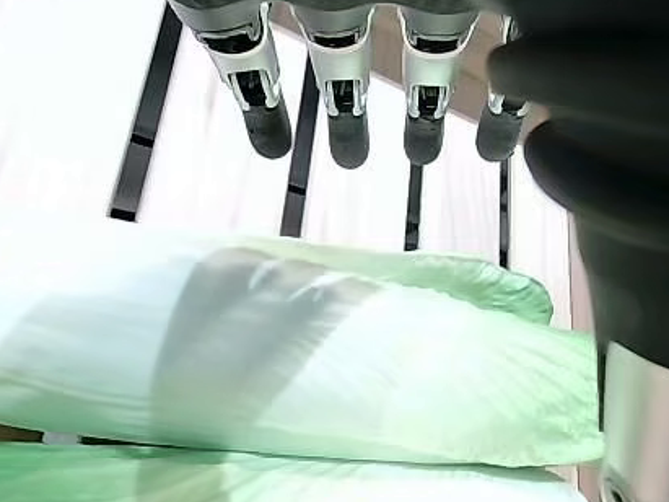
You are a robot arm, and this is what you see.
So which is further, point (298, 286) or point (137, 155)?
Point (137, 155)
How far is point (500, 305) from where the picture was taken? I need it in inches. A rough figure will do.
10 in
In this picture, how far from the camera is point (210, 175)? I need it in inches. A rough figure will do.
10 in
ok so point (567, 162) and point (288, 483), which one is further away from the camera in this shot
Point (288, 483)
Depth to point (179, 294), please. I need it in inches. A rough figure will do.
7 in
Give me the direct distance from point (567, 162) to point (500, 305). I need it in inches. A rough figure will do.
8 in
